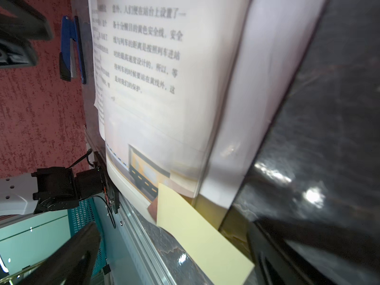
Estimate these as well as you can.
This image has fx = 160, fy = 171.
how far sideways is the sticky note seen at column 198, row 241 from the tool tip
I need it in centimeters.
2.1 centimeters right
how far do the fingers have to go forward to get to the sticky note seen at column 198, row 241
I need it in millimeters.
20 millimeters
